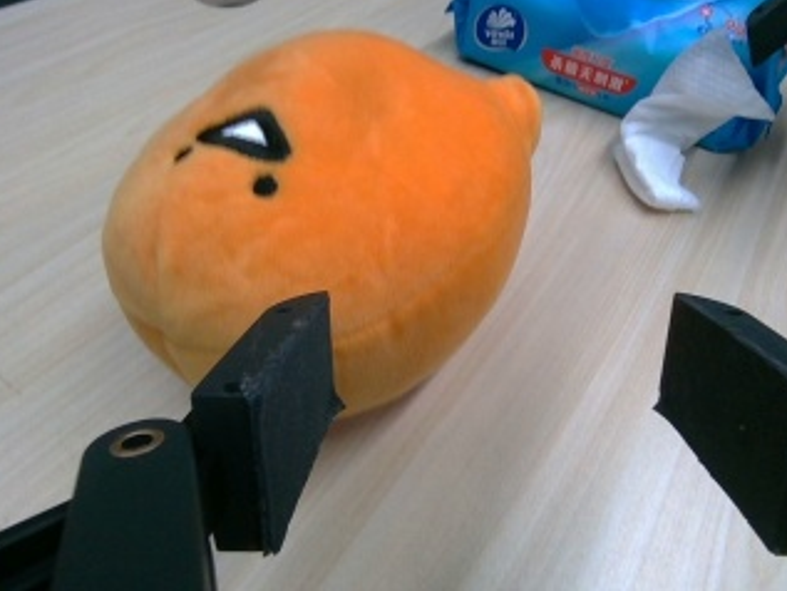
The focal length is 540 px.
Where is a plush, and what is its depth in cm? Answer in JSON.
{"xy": [333, 177], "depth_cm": 13.5}
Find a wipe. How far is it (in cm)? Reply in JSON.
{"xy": [706, 93], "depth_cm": 26.4}
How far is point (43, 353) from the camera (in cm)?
20.5
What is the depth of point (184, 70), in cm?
33.7
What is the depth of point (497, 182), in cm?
15.9
